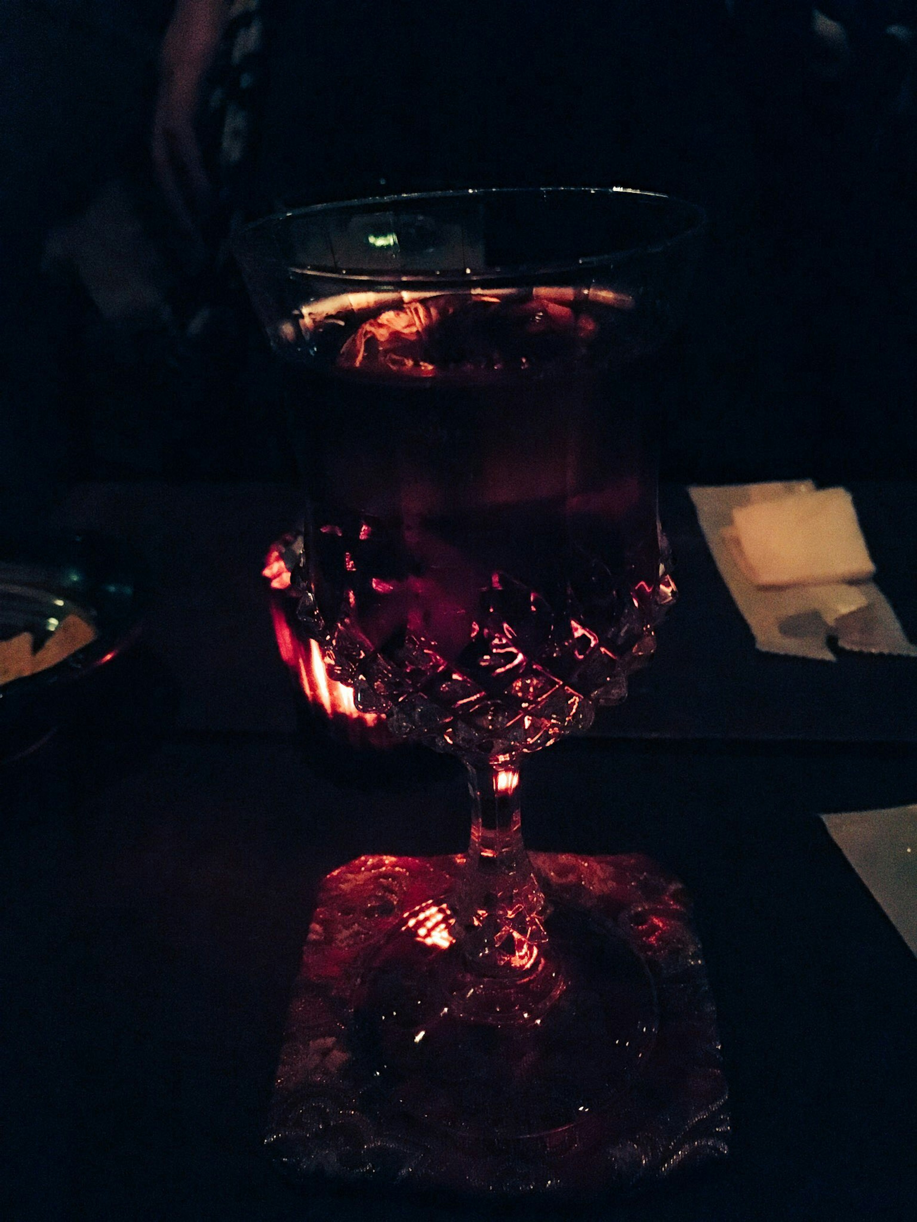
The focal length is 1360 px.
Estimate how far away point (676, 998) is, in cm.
28.6
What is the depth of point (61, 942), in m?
0.295
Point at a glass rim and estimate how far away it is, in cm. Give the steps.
Location: (470, 274)
Edge pixels: (231, 244), (704, 226)
Span in pixels = √((704 - 231)² + (244 - 226)²) = 473 px
True span ≈ 7.9 cm
Distance from the camera = focal length × true span / span in pixels = 1360 × 7.9 / 473 = 22.7 cm
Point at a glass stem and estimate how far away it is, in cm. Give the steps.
Location: (500, 881)
Edge pixels: (490, 764), (508, 977)
Span in pixels = √((508 - 490)² + (977 - 764)²) = 214 px
True span ≈ 4.7 cm
Distance from the camera = focal length × true span / span in pixels = 1360 × 4.7 / 214 = 29.9 cm
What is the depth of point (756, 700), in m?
0.362
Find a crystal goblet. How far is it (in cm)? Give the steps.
Location: (486, 584)
Edge pixels: (471, 196), (508, 1134)
Span in pixels = √((508 - 471)² + (1134 - 196)²) = 939 px
True span ≈ 17.8 cm
Distance from the camera = focal length × true span / span in pixels = 1360 × 17.8 / 939 = 25.8 cm
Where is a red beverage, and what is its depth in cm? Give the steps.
Location: (482, 510)
Edge pixels: (464, 293), (500, 755)
Span in pixels = √((500 - 464)² + (755 - 293)²) = 463 px
True span ≈ 8.4 cm
Distance from the camera = focal length × true span / span in pixels = 1360 × 8.4 / 463 = 24.7 cm
